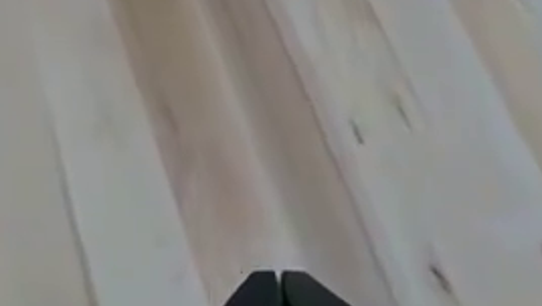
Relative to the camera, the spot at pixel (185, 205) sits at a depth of 29 cm.
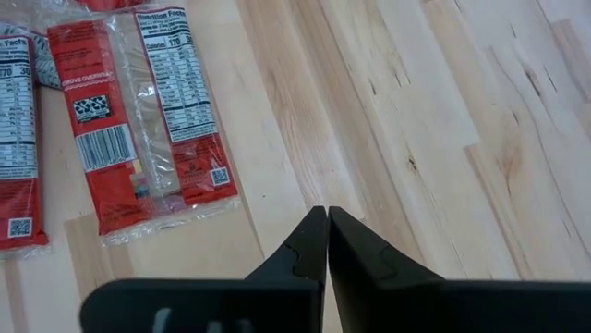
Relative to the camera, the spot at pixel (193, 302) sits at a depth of 3 cm.
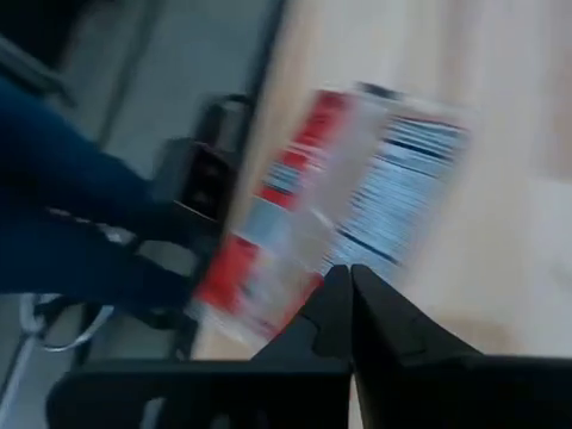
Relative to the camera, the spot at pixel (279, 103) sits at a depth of 30 cm.
